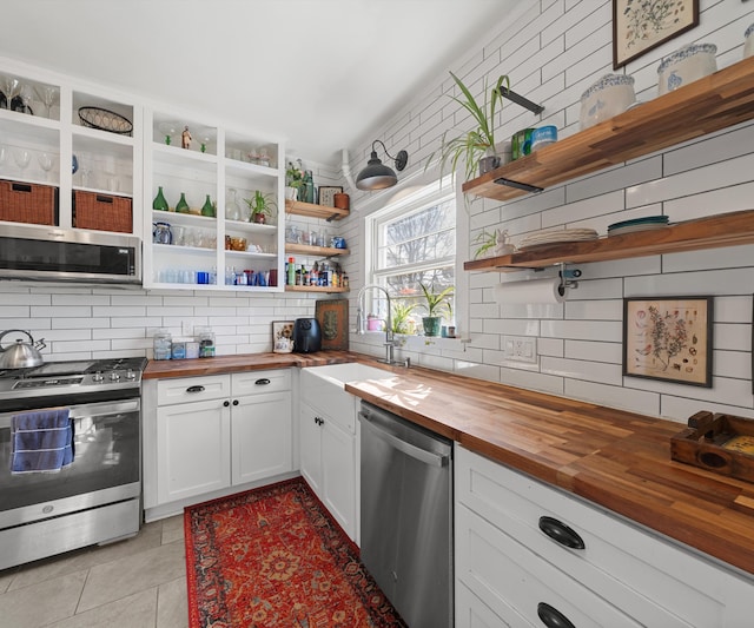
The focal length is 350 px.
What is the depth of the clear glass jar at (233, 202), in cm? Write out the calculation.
Endpoints: (233, 187), (232, 220)
Real size ≈ 26.2 cm
Size in pixels = sqrt((233 - 232)^2 + (220 - 187)^2) = 33 px
Distance from the camera = focal length * real size / size in pixels = 350 * 26.2 / 33 = 277.9 cm
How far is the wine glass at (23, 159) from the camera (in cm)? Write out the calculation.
Endpoints: (22, 148), (22, 170)
Real size ≈ 12.8 cm
Size in pixels = 170 - 148 = 22 px
Distance from the camera = focal length * real size / size in pixels = 350 * 12.8 / 22 = 203.6 cm
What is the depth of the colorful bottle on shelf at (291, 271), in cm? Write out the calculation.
Endpoints: (291, 256), (291, 285)
Real size ≈ 24.8 cm
Size in pixels = 285 - 256 = 29 px
Distance from the camera = focal length * real size / size in pixels = 350 * 24.8 / 29 = 299.3 cm
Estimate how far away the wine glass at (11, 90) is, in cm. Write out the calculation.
Endpoints: (10, 75), (10, 110)
Real size ≈ 20.2 cm
Size in pixels = 110 - 75 = 35 px
Distance from the camera = focal length * real size / size in pixels = 350 * 20.2 / 35 = 202.0 cm
